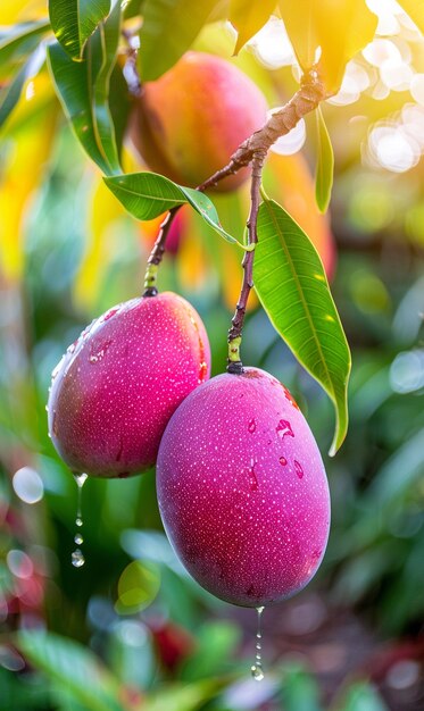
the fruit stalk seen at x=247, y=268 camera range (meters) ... 0.561
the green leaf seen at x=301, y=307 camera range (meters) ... 0.607
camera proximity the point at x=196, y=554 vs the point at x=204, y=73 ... point at x=196, y=554
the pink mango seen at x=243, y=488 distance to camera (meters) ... 0.561
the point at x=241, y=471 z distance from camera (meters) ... 0.562
